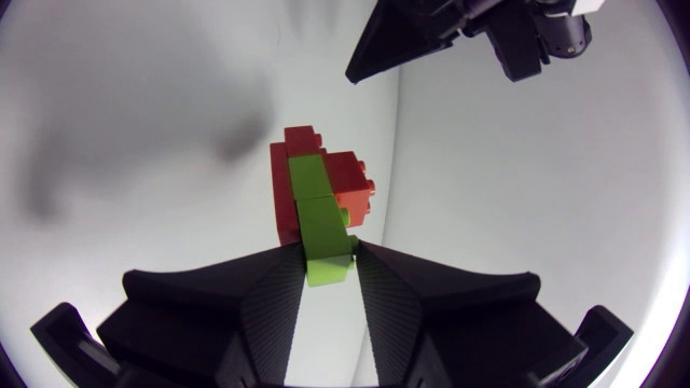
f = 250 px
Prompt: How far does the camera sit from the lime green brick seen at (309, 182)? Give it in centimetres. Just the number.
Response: 12.8

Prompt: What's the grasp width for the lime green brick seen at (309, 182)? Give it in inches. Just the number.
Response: 0.8

